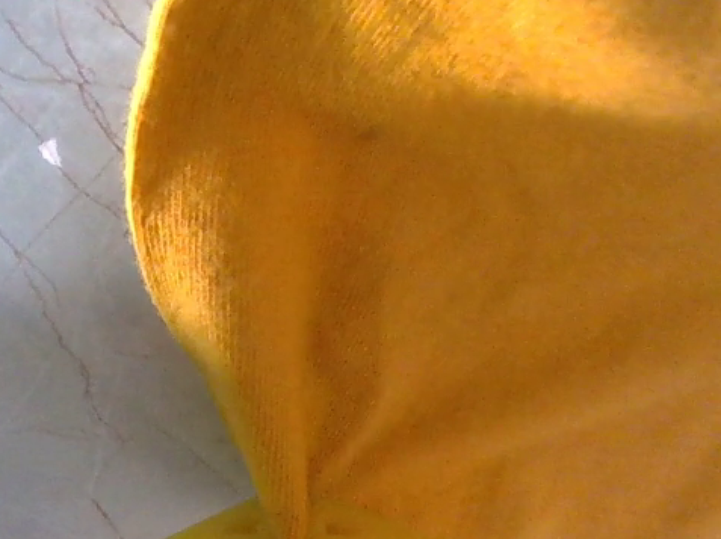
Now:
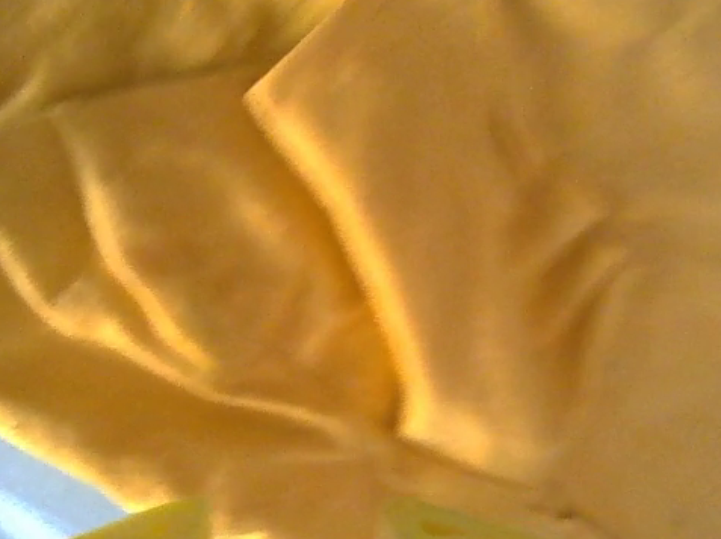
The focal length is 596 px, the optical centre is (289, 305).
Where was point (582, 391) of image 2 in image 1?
out of view
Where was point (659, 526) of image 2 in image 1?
out of view
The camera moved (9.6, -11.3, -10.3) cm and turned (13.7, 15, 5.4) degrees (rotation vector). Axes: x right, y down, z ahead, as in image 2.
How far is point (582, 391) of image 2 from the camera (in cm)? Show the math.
Match in image 1: out of view, so can't triangulate
Estimated depth ≈ 22.6 cm
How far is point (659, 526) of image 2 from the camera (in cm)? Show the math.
Match in image 1: out of view, so can't triangulate
Estimated depth ≈ 27.2 cm
